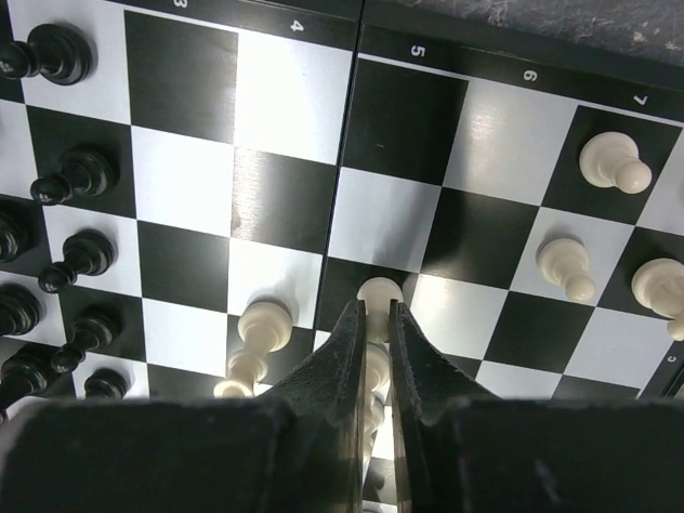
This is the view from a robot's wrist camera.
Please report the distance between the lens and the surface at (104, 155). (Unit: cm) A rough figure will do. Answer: The camera is 15 centimetres from the surface at (104, 155).
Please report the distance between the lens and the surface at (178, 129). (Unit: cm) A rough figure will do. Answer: The camera is 14 centimetres from the surface at (178, 129).
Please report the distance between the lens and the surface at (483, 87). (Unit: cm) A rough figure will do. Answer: The camera is 13 centimetres from the surface at (483, 87).
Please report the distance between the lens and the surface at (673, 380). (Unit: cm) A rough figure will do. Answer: The camera is 16 centimetres from the surface at (673, 380).
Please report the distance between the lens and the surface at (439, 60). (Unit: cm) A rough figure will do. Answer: The camera is 13 centimetres from the surface at (439, 60).
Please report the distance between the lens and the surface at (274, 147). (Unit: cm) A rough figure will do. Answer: The camera is 14 centimetres from the surface at (274, 147).
